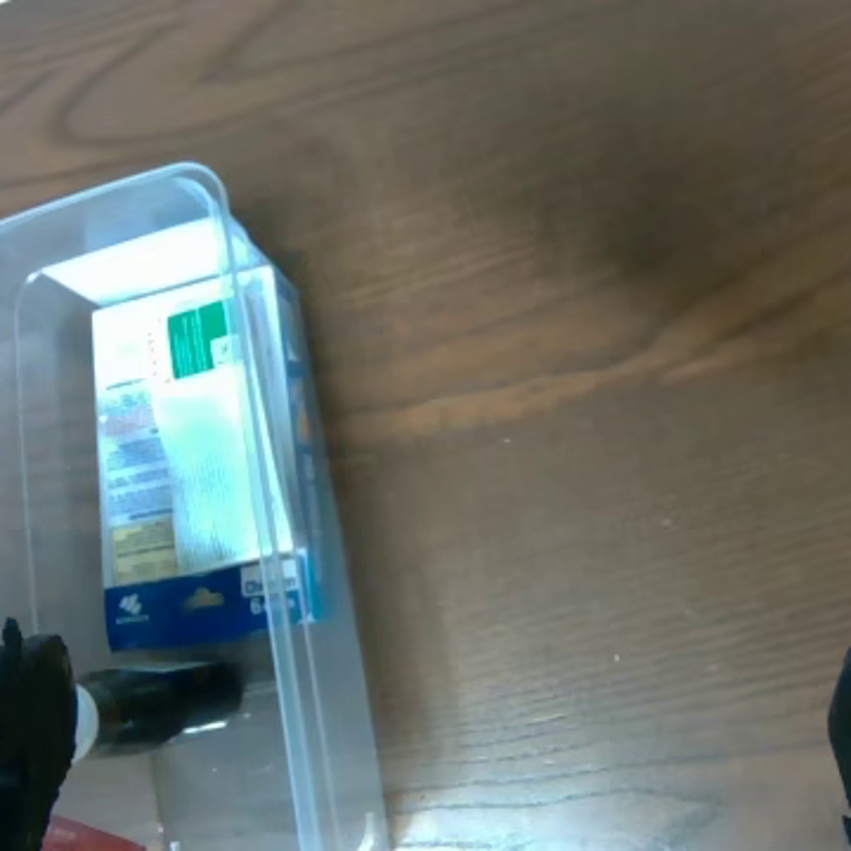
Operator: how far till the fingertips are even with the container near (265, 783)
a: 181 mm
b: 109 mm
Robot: a
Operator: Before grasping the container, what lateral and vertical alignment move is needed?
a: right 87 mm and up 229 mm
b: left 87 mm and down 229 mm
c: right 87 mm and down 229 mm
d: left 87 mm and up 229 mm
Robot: b
